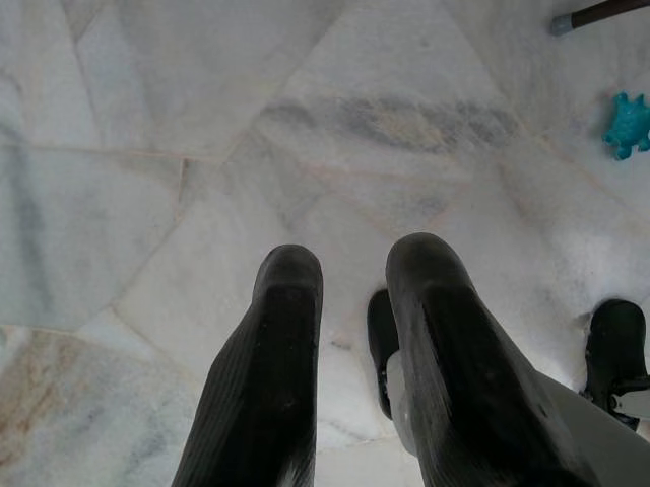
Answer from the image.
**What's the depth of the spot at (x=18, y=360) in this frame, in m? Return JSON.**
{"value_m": 0.697}

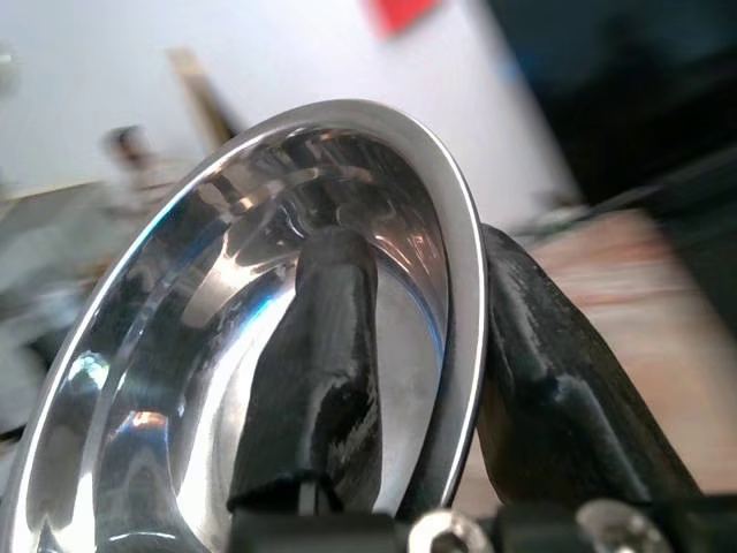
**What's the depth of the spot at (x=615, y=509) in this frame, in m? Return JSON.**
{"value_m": 0.058}

